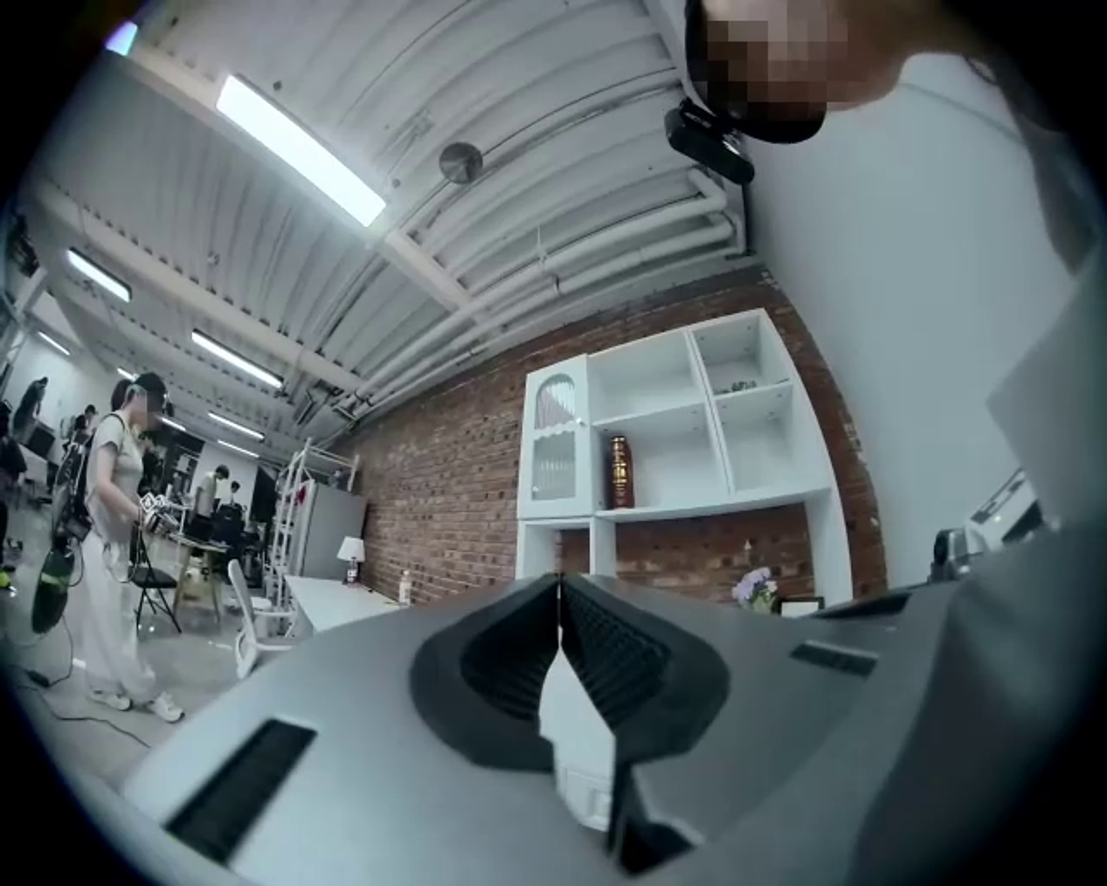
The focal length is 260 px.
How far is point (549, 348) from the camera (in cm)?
164.1
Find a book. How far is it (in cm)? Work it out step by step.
Position in the image: (618, 471)
Edge pixels: (621, 435), (621, 507)
Size in the image = 507 - 435 = 72 px
Real size ~ 25.8 cm
Distance = focal length * real size / size in the image = 260 * 25.8 / 72 = 93.2 cm
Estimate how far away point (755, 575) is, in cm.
64.3
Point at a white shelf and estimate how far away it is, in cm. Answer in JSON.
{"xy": [684, 507], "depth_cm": 68.1}
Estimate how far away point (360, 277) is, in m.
1.526
